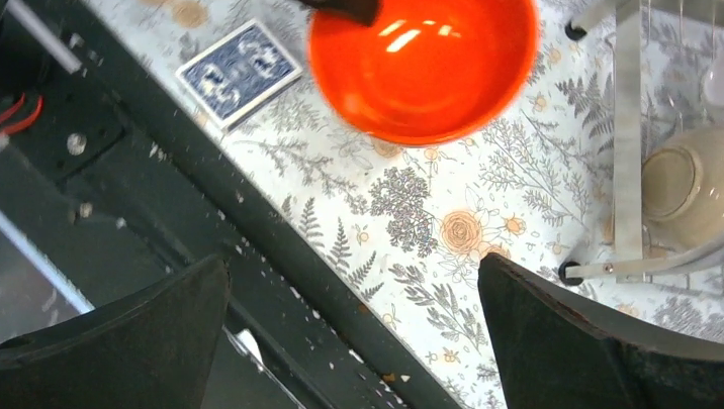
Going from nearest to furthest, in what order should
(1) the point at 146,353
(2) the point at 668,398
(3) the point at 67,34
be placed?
1. (2) the point at 668,398
2. (1) the point at 146,353
3. (3) the point at 67,34

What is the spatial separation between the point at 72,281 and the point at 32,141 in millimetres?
117

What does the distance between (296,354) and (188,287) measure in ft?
0.85

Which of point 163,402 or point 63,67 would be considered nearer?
point 163,402

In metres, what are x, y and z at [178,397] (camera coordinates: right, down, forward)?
(-0.046, 0.048, 0.106)

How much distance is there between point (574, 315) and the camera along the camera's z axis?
9.0cm

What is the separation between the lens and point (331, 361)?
0.36m

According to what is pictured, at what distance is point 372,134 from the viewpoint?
22.3cm

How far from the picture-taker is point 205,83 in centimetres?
36.4

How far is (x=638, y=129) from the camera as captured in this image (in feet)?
1.21

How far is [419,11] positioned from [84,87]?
0.29 metres

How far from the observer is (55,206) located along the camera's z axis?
33.7 centimetres

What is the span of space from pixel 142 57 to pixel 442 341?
0.36 metres

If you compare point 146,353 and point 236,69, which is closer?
point 146,353

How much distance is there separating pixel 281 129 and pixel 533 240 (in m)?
0.26

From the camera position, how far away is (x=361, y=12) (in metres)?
0.23

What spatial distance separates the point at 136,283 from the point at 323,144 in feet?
0.63

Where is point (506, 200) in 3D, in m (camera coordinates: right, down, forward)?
(0.137, -0.004, 0.417)

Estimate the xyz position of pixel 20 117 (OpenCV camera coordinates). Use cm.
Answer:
(-27.4, -7.0, 34.4)

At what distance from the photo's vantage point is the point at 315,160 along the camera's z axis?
1.278ft

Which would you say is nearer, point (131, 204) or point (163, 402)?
point (163, 402)

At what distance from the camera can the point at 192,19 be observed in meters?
0.39

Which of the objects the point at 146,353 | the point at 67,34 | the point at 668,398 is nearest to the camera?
the point at 668,398
